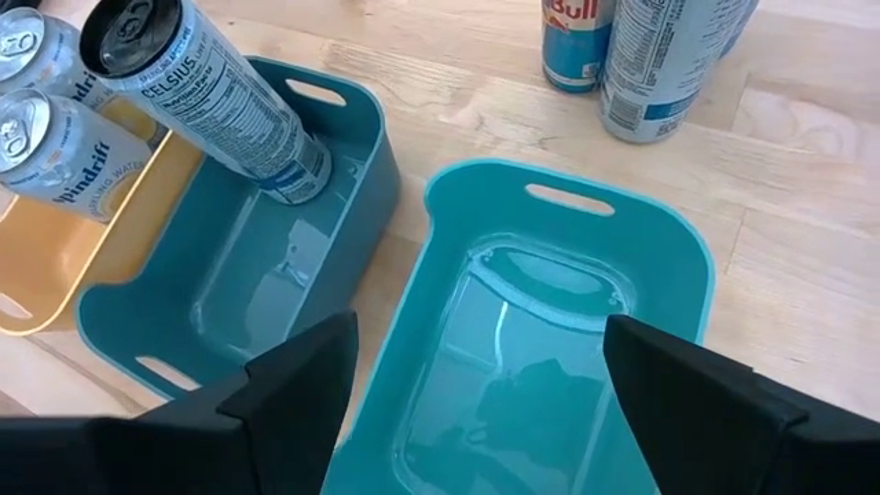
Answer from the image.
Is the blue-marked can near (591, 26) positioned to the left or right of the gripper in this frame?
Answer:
Right
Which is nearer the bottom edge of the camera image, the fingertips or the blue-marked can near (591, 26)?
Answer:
The fingertips
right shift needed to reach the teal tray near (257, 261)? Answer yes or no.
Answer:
No
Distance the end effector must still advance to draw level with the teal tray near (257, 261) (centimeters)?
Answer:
Approximately 21 centimeters
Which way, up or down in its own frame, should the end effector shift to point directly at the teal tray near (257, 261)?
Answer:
Down
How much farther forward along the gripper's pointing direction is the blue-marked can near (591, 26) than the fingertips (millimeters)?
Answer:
Approximately 188 millimeters
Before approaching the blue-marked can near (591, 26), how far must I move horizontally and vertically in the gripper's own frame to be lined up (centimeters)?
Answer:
Right 8 centimeters, up 9 centimeters
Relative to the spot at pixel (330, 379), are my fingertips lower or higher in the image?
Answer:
Higher
